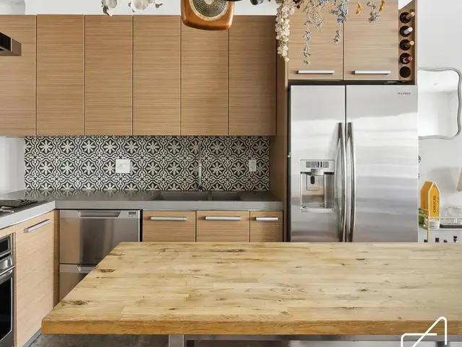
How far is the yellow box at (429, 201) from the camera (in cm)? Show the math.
Endpoints: (429, 181), (429, 217)
True size: about 28.2 cm
Size in pixels = 217 - 181 = 36 px
Focal length: about 370 px
Depth = focal length * true size / size in pixels = 370 * 28.2 / 36 = 289.8 cm
